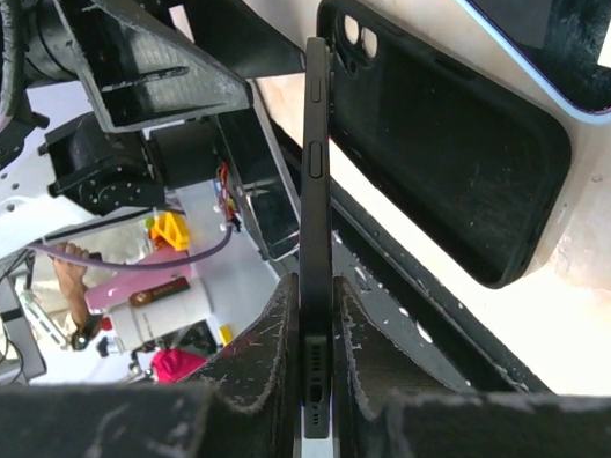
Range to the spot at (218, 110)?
about 26.1 cm

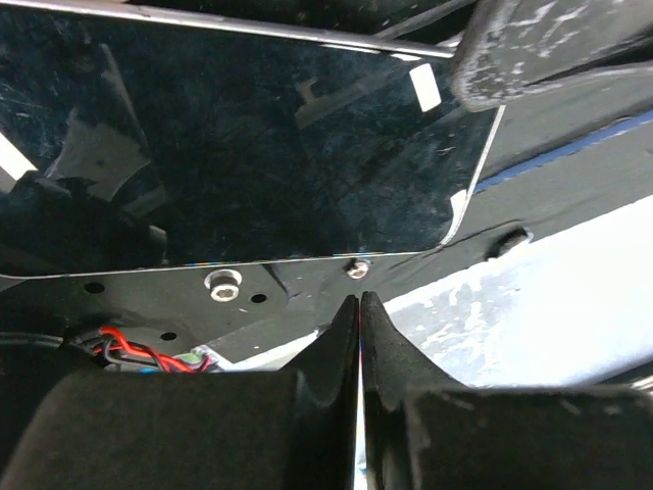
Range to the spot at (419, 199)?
about 14.8 cm

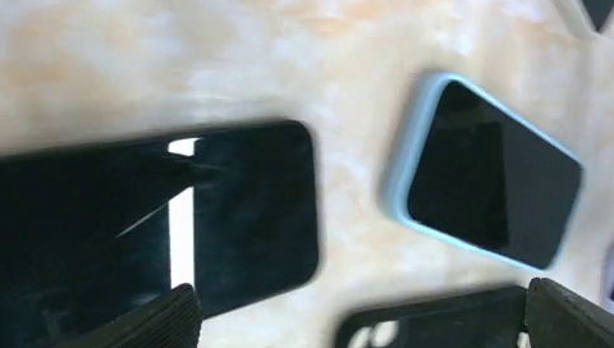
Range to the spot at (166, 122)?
about 20.1 cm

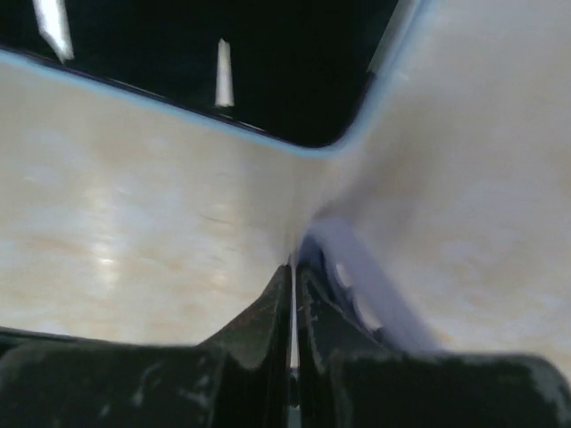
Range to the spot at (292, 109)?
about 10.0 cm

